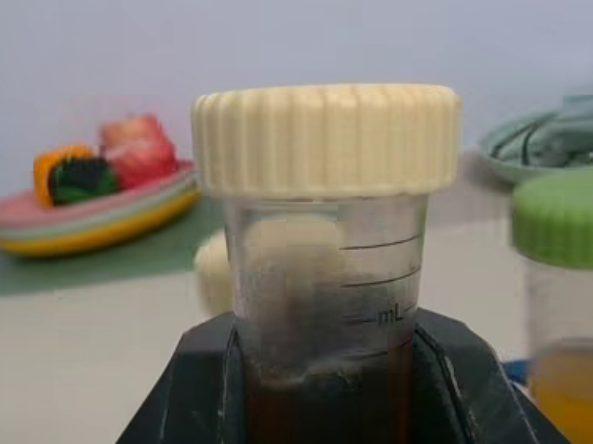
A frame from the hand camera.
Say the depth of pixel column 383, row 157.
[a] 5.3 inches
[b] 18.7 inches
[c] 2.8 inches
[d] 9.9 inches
[c] 2.8 inches
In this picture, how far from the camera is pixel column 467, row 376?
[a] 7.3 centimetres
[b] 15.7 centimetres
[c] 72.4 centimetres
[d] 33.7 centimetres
[a] 7.3 centimetres
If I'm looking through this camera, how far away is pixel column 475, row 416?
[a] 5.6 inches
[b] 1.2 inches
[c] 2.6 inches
[c] 2.6 inches
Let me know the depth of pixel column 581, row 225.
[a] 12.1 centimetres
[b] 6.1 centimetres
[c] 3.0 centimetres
[a] 12.1 centimetres
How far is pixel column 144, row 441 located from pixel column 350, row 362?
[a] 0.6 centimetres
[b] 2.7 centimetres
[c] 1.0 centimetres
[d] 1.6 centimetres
[b] 2.7 centimetres
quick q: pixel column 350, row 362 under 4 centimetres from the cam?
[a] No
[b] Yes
[a] No
